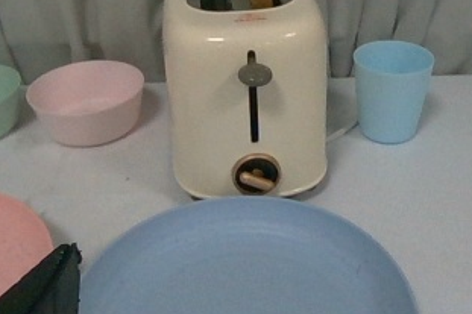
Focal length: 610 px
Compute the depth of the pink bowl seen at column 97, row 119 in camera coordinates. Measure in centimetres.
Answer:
58.1cm.
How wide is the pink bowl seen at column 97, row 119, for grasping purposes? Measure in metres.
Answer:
0.110m.
